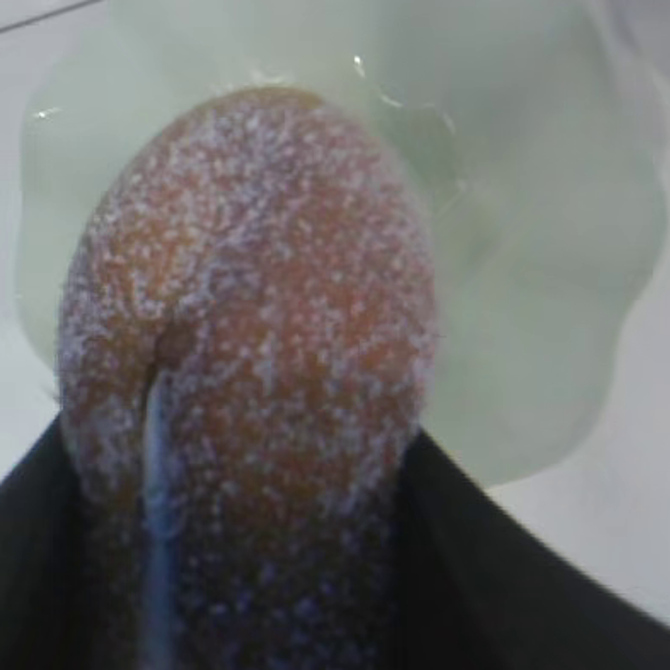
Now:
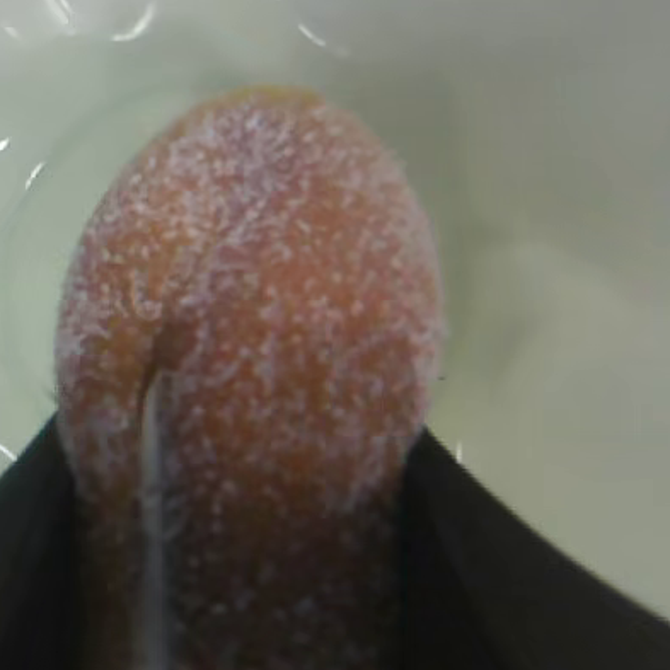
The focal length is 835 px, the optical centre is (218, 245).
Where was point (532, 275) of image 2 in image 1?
[481, 207]
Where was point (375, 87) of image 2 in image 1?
[403, 113]
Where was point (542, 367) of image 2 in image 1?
[487, 255]
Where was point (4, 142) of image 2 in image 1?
hidden
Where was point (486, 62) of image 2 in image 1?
[457, 100]
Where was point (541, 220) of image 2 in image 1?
[485, 179]
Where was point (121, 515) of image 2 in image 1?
moved
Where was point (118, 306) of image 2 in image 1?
moved
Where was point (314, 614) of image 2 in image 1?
moved
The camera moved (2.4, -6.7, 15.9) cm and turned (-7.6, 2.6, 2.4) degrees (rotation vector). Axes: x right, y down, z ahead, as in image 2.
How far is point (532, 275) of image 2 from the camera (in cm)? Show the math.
Match in image 1: (481, 207)
Lens distortion: small
With the camera's turn undone = (481, 207) rotated by (7.6, -2.6, -2.4) degrees = (440, 86)
Disparity in y = 86 - 275 = -189 px
Pixels from centre = 86 - 245 = -159 px
Depth = (focal length · move down - pixels from centre · move ahead) / disparity = (835 · (-6.7) - (-159) · 15.9) / (-189) = (-5594.5 - (-2528.1)) / (-189) = -3066.4 / (-189) = 16.2 cm
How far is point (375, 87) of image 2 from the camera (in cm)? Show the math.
Match in image 1: (403, 113)
Lens distortion: small
With the camera's turn undone = (403, 113) rotated by (7.6, -2.6, -2.4) degrees = (361, -9)
Disparity in y = -9 - 87 = -96 px
Pixels from centre = -9 - 245 = -254 px
Depth = (focal length · move down - pixels from centre · move ahead) / disparity = (835 · (-6.7) - (-254) · 15.9) / (-96) = (-5594.5 - (-4038.6)) / (-96) = -1555.9 / (-96) = 16.2 cm
